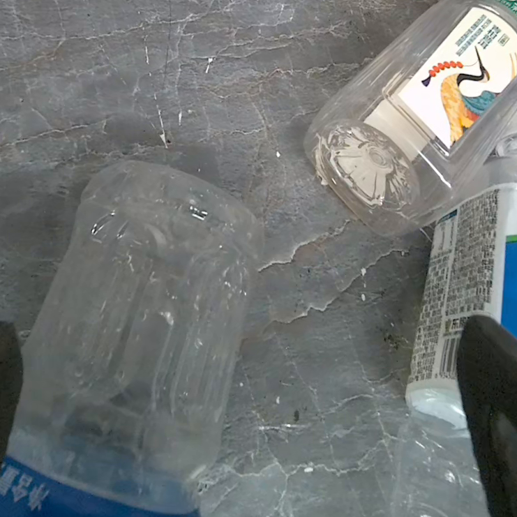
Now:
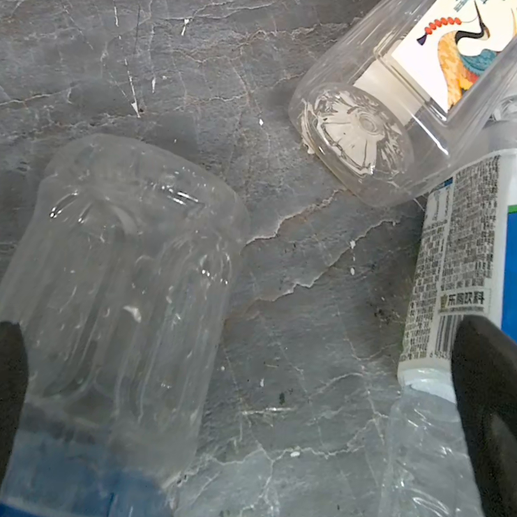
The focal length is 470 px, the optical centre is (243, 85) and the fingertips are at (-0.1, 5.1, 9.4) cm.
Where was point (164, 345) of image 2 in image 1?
[193, 347]
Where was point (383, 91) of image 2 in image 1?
[391, 128]
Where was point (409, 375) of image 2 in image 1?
[416, 396]
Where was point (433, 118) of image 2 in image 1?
[437, 153]
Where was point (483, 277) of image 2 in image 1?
[483, 302]
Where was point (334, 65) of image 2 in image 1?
[346, 102]
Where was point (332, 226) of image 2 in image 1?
[344, 253]
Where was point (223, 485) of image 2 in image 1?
[241, 496]
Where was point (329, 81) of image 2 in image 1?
[341, 117]
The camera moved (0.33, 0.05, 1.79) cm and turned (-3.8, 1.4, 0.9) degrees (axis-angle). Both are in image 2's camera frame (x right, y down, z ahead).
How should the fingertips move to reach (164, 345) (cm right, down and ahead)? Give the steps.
In image 1: (193, 347)
Lens distortion: small
Corrected for the turn = (193, 347) rotated by (3.8, -1.4, -0.9) degrees = (187, 309)
Shift in y = 309 - 345 = -36 px
Pixels from centre = 309 - 85 = 224 px
Depth = (focal length * move down - pixels from centre * move ahead) / shift = (470 * 0.05 - 224 * 1.79) / (-36) = (23.5 - 400.96) / (-36) = -377.46 / (-36) = 10.5 cm
Right of the camera: about -1.8 cm
Down from the camera: about 5.5 cm
Offset = (right, down, depth) - fingertips = (-1.8, 5.5, 10.5) - (-0.1, 5.1, 9.4) = (-1.7, 0.4, 1.1) cm
Between the fingers? maybe
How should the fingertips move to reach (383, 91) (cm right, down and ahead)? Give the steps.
In image 1: (391, 128)
Lens distortion: small
Corrected for the turn = (391, 128) rotated by (3.8, -1.4, -0.9) degrees = (378, 94)
Shift in x = 378 - 383 = -5 px, too small to triangulate
Estimated depth: about 15.5 cm
Right of the camera = (x - centre x) * depth / focal length = (383 - 243) * 15.5 / 470 = 4.6 cm
Down from the camera = (y - centre y) * depth / focal length = (91 - 85) * 15.5 / 470 = 0.2 cm
Offset = (right, down, depth) - fingertips = (4.6, 0.2, 15.5) - (-0.1, 5.1, 9.4) = (4.7, -4.9, 6.1) cm
Between the fingers? no
